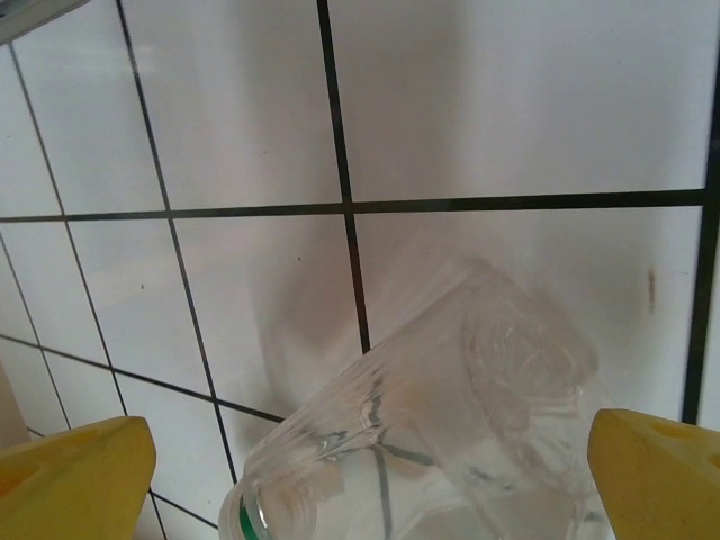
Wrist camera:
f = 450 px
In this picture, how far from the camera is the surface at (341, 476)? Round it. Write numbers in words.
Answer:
eighteen centimetres
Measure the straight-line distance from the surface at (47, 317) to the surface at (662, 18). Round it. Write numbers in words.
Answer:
thirty-seven centimetres
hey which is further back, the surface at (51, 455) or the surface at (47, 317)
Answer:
the surface at (47, 317)
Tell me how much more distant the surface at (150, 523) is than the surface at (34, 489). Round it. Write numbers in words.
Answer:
twenty-seven centimetres
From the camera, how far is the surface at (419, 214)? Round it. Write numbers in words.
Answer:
fourteen centimetres
